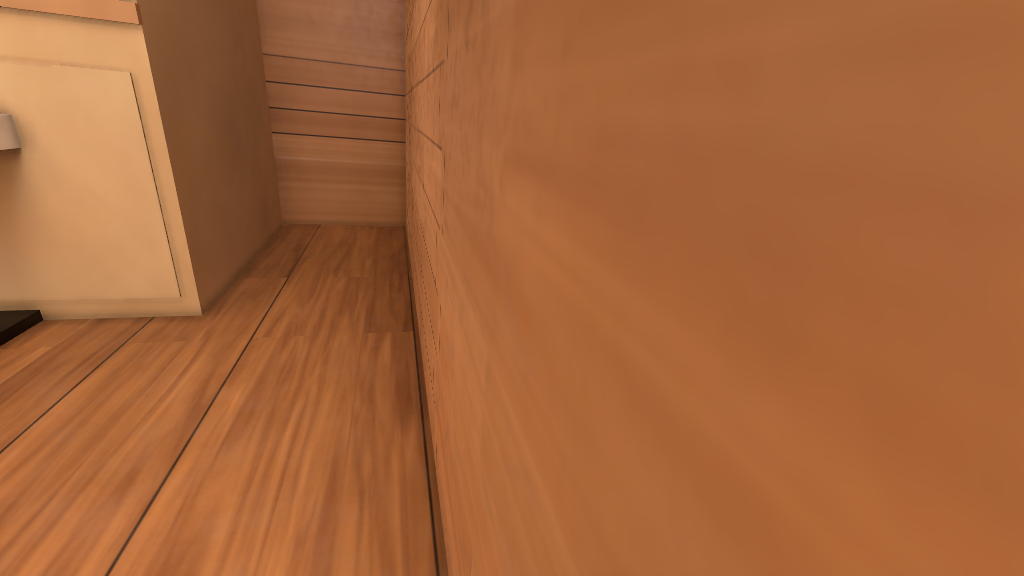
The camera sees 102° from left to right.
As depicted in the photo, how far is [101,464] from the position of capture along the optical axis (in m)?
0.704

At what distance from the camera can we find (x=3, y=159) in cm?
95.3

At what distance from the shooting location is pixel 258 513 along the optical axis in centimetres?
64.7

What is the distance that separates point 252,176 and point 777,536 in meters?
1.964

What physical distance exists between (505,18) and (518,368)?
0.676ft

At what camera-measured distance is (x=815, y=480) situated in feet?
0.225

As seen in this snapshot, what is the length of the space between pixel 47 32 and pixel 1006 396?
1.465 m

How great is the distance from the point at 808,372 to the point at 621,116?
0.286 feet

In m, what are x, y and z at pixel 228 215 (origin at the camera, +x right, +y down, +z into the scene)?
(-0.952, -0.243, 1.402)

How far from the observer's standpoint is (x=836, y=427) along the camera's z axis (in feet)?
0.214

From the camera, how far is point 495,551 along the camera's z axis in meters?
0.297

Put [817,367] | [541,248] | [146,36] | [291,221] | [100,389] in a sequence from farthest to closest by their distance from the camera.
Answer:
[291,221], [146,36], [100,389], [541,248], [817,367]

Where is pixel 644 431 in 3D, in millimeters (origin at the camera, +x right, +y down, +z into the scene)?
(37, 40, 116)

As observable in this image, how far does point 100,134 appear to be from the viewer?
0.980m

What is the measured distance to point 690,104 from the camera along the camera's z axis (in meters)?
0.096

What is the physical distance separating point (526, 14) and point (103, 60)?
123.3 centimetres

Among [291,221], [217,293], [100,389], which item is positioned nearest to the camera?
[100,389]

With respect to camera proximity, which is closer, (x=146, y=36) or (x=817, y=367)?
(x=817, y=367)

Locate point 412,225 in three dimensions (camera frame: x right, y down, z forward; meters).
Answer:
(-0.366, -0.230, 1.535)

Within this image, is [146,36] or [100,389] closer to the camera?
[100,389]

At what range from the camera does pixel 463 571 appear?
0.448m

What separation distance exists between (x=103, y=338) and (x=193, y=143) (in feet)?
1.835

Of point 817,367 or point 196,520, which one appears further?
point 196,520
